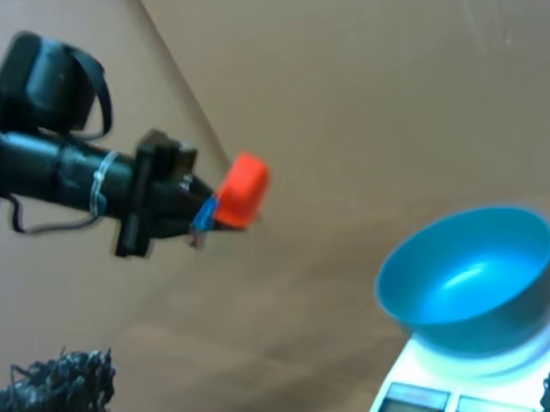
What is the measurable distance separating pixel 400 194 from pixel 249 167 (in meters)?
0.48

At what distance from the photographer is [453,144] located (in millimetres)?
666

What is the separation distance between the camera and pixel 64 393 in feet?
0.28

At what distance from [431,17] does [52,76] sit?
464mm

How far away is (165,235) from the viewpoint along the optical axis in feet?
1.26

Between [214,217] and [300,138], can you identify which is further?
[300,138]

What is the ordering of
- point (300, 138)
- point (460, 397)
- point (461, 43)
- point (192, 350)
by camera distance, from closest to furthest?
point (460, 397) < point (461, 43) < point (192, 350) < point (300, 138)

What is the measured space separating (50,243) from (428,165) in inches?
28.45

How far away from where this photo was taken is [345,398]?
0.47 metres

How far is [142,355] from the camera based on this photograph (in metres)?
0.83

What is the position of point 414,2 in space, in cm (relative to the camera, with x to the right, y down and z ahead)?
(18.9, -27.7, 59.3)

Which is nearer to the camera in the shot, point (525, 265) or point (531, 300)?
point (531, 300)

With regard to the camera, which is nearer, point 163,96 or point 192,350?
point 192,350

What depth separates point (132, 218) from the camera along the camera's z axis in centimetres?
37.6

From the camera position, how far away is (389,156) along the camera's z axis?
2.495 feet

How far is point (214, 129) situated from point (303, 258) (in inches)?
16.10

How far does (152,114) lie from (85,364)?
1.01 meters

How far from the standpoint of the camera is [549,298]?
0.34 metres

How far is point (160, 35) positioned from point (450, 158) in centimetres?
72.3

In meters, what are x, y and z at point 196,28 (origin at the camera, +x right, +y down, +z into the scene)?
(-0.152, -0.352, 0.921)

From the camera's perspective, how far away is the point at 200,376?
66.8 cm

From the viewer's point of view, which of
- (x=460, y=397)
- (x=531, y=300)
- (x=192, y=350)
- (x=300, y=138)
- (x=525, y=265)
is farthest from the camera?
(x=300, y=138)

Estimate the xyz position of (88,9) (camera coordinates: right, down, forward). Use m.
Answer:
(-0.379, -0.406, 0.981)
